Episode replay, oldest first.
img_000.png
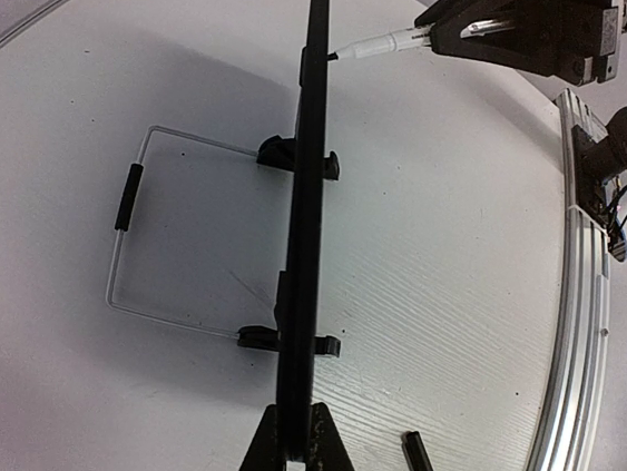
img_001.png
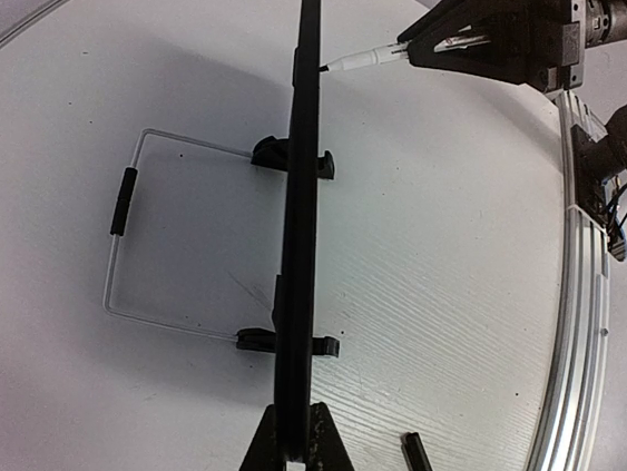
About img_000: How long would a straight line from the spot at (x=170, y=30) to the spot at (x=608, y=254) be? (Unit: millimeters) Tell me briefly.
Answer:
660 millimeters or so.
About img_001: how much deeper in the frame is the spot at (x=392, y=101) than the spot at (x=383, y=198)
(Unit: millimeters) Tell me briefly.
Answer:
Roughly 63 millimeters.
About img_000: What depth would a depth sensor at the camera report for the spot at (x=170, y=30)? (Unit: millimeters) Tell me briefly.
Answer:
Close to 361 millimeters.
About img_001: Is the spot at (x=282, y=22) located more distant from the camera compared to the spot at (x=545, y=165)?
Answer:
No
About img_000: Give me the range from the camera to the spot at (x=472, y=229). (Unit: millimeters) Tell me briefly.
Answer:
Roughly 380 millimeters.
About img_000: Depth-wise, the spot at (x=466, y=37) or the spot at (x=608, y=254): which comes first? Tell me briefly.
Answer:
It's the spot at (x=466, y=37).
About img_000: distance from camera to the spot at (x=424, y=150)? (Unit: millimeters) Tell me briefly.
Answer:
That's 403 millimeters.
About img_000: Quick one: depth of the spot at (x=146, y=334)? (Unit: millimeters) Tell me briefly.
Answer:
245 millimeters or so.
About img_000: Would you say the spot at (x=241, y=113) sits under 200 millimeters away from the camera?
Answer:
No
